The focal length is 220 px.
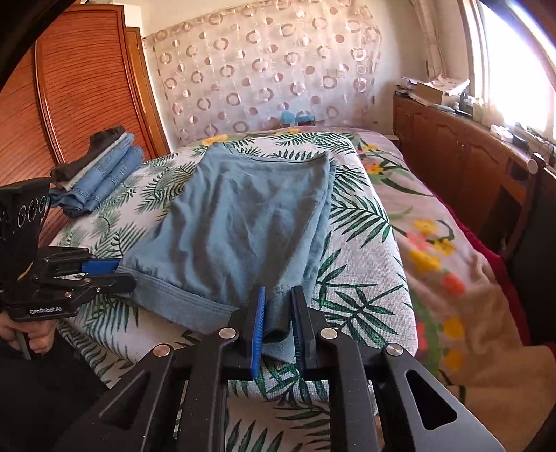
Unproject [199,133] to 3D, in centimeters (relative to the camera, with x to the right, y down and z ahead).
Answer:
(-85.6, -103.6, 221.7)

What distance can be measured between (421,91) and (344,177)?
1850mm

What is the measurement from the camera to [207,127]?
7.127ft

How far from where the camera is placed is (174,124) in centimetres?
215.1

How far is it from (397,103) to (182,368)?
240.8 centimetres

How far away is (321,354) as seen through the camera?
0.07m

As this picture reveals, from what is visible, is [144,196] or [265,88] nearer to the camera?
[144,196]

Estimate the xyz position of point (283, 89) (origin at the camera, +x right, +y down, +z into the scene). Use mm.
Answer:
(62, -1341, 1898)

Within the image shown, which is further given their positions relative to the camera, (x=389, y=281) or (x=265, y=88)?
(x=265, y=88)

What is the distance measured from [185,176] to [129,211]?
12.9 centimetres

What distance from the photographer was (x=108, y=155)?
43.0cm

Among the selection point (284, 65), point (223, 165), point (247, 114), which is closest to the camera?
point (223, 165)

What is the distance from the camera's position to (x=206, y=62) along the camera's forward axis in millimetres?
1723

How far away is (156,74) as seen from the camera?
1.77m

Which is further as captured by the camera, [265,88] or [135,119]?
[265,88]

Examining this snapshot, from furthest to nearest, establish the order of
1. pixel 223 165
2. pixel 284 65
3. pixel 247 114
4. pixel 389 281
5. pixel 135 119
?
pixel 247 114, pixel 284 65, pixel 135 119, pixel 223 165, pixel 389 281

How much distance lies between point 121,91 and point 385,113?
2.27 m

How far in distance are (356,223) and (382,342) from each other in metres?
0.13

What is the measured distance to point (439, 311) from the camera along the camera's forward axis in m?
0.37

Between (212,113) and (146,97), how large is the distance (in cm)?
80.5

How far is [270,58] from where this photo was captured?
1695 millimetres

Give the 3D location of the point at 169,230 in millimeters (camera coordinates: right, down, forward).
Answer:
(-119, 3, 226)

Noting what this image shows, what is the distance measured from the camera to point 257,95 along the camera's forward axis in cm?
194.0
